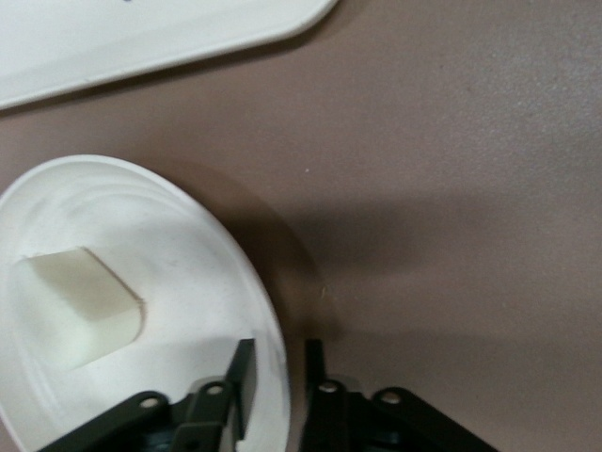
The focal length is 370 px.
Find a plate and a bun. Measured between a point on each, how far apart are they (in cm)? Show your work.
Plate: at (169, 246), depth ≈ 17.5 cm
Bun: at (81, 306), depth ≈ 17.0 cm
Difference in the image plane ≈ 4.9 cm
Depth difference = 17.5 − 17.0 = 0.5 cm
Total distance = √(difference in the image plane² + depth difference²) = √(4.9² + 0.5²) = 4.9 cm
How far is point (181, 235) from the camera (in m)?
0.171
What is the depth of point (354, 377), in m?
0.162
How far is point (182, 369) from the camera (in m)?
0.192
